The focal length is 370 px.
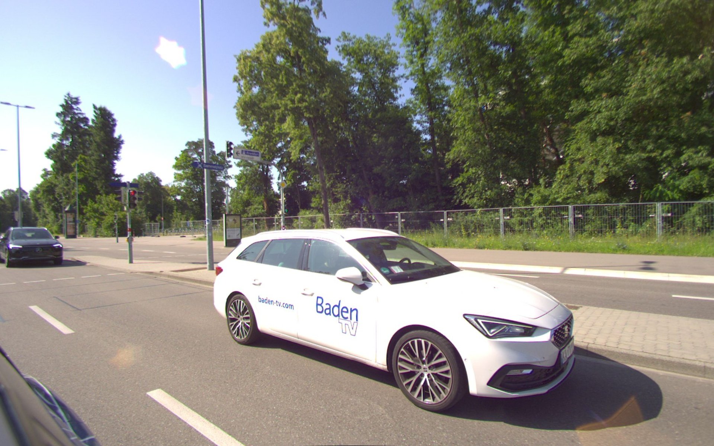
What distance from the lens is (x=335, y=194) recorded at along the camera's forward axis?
32.8 m

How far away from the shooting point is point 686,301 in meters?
7.13

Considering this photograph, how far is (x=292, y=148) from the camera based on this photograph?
107 ft

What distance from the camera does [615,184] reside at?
20.9 metres

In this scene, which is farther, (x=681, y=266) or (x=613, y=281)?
(x=681, y=266)

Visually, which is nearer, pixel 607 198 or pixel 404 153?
pixel 607 198

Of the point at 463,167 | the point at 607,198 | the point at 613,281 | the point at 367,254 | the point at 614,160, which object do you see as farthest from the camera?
the point at 463,167

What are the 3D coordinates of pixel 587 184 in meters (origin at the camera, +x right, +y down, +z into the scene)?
(12.76, -1.98, 20.10)

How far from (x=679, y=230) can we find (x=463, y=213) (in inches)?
418

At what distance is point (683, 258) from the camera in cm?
1302

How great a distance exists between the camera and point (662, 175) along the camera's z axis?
62.4 ft

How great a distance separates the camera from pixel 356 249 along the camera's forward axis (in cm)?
515

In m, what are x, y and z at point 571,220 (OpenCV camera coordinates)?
(11.34, -0.04, 19.09)

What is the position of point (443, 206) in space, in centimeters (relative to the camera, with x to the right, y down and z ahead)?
(681, -113, 2731)

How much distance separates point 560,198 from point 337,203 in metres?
17.6

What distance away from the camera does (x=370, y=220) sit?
32126mm

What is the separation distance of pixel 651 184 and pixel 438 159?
493 inches

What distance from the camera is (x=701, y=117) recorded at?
17057 millimetres

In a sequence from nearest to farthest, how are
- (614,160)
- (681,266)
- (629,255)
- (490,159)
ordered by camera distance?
(681,266) < (629,255) < (614,160) < (490,159)

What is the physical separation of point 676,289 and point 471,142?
16154 millimetres

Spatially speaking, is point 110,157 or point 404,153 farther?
point 110,157

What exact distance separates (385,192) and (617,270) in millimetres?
19817

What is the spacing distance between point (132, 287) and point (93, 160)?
73.8m
